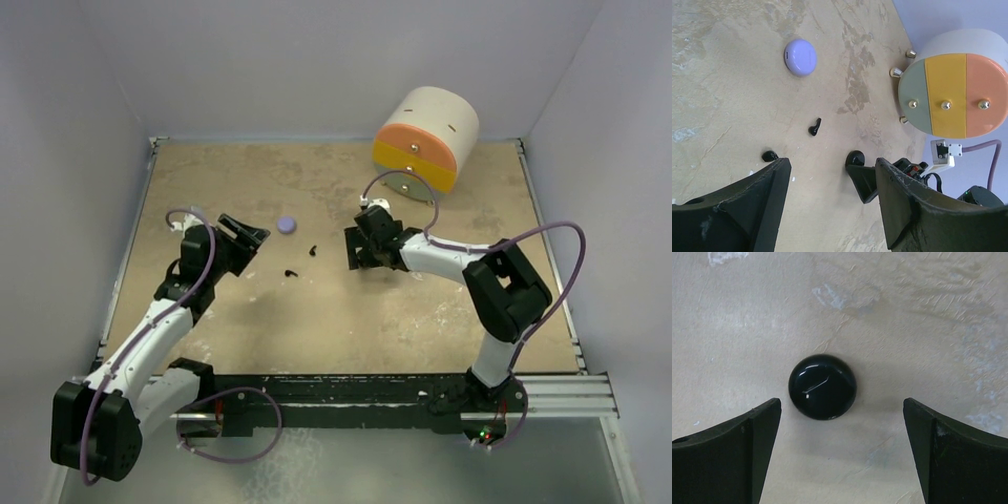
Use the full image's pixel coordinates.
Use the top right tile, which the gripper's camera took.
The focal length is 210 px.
The span of the lavender round case at x=800, y=56 from edge to edge is 1.9 in.
The lavender round case at x=800, y=56 lies at roughly 10.7 in from the camera.
The vector from the black round case at x=855, y=158 to the lavender round case at x=800, y=56 has a length of 8.7 in.
